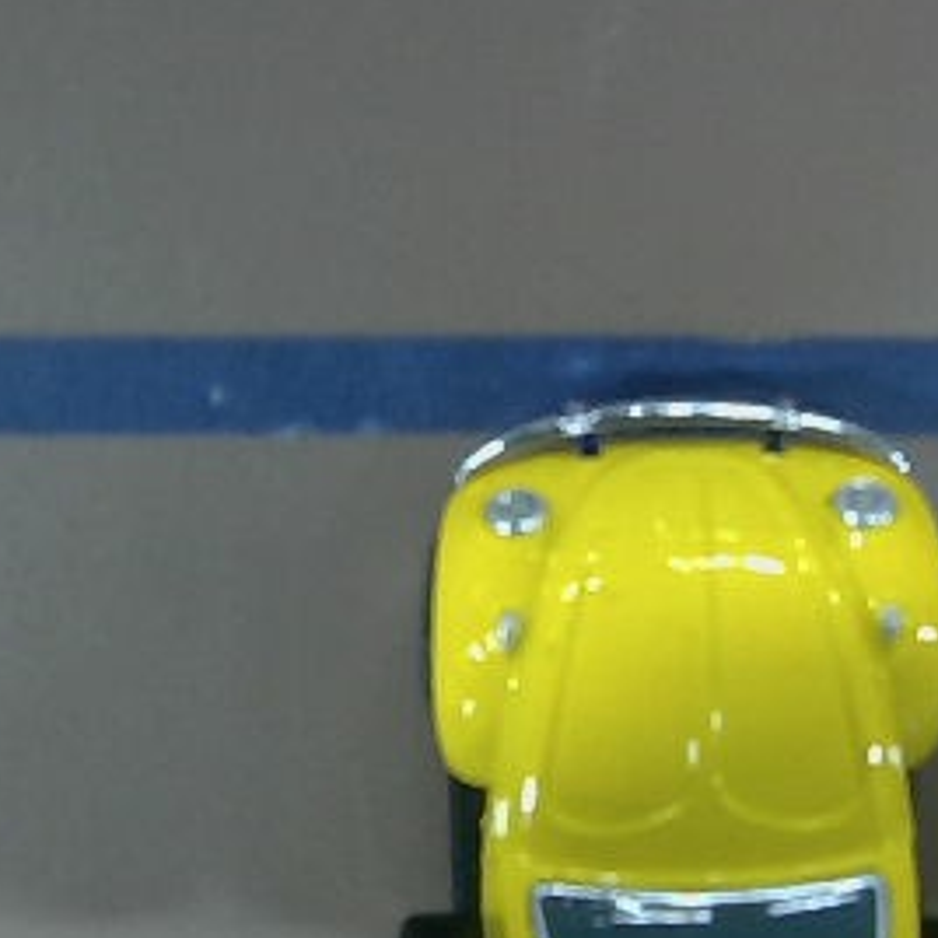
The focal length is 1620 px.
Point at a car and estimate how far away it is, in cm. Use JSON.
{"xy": [687, 600], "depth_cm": 13.6}
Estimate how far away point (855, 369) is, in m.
0.161
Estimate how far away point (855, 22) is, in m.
0.156
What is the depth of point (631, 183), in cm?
15.8
